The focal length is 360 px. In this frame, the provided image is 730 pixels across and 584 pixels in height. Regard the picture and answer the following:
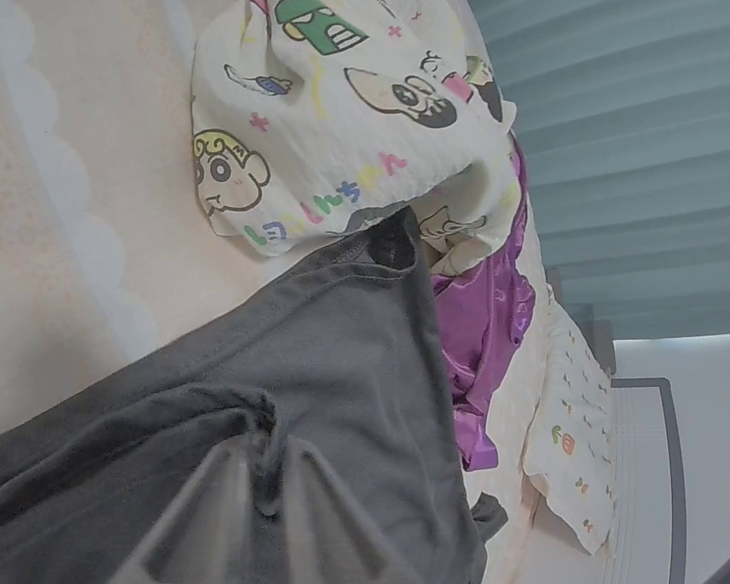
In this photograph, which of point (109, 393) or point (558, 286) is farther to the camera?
point (558, 286)

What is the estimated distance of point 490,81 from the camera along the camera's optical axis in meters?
0.223

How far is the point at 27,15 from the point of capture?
6.7 centimetres

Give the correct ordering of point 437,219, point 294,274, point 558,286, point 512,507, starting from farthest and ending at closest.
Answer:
1. point 558,286
2. point 512,507
3. point 437,219
4. point 294,274

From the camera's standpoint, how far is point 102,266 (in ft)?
0.325

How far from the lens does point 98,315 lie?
0.097 metres

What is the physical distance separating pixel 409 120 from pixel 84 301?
0.433ft

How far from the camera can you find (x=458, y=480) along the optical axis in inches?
14.08

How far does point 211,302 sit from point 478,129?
0.135m

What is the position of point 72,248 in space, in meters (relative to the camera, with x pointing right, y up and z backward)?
(-0.092, 0.013, -0.090)

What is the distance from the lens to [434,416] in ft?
1.010

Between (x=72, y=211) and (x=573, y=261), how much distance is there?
180.5 cm

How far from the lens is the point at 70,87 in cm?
8.5

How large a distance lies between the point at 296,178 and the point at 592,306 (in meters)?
1.846

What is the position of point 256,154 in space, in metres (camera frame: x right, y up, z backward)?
(-0.040, 0.053, -0.127)

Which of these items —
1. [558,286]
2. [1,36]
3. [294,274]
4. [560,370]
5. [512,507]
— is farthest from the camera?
[558,286]

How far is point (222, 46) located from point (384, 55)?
0.248ft

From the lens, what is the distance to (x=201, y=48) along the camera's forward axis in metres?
0.127

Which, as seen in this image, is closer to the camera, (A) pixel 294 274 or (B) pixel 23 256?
(B) pixel 23 256

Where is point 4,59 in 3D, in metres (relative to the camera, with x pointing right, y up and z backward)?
(-0.112, 0.076, -0.063)

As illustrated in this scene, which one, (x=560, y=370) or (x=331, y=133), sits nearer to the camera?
(x=331, y=133)

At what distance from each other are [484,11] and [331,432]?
5.300ft

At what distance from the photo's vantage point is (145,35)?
0.357 ft
